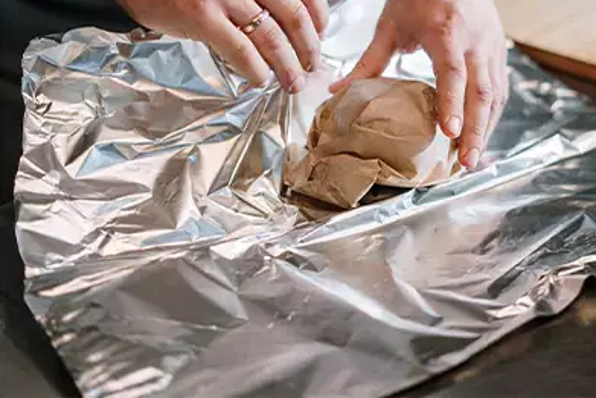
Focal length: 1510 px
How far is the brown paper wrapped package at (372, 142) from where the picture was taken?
108.3 cm
